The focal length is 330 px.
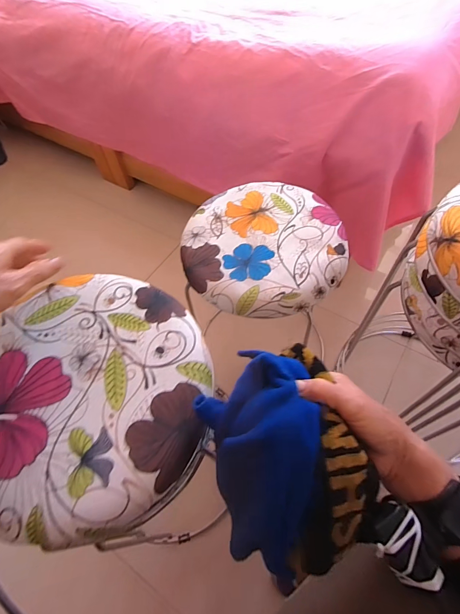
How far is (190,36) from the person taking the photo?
2.531ft

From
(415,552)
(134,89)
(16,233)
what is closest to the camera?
(415,552)

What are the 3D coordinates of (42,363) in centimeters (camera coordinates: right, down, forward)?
(-20.0, 6.0, 35.0)

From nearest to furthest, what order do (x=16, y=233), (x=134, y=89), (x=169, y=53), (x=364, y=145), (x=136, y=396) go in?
(x=136, y=396) < (x=364, y=145) < (x=169, y=53) < (x=134, y=89) < (x=16, y=233)

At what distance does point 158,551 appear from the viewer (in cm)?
69.3

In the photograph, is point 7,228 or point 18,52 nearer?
point 18,52

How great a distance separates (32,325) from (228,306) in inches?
10.18

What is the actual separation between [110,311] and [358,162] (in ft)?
1.889

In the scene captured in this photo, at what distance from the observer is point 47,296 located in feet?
1.308

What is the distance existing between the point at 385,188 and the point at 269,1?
61.6cm

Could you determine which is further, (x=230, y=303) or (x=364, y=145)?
(x=364, y=145)

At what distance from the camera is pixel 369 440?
0.927 ft

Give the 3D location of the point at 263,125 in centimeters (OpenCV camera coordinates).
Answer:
(7.4, -40.5, 73.3)

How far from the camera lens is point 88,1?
916 millimetres

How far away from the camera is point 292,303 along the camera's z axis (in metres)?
0.491

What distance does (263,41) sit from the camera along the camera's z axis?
2.355 ft

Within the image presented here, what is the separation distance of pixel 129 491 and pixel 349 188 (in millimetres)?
691

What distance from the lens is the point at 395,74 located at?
0.600m

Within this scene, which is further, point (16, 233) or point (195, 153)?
point (16, 233)

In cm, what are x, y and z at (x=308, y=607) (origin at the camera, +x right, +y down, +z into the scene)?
(8.4, 32.2, 35.2)

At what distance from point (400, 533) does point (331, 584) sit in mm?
150

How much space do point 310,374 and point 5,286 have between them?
0.969ft

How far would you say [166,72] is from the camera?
31.49 inches
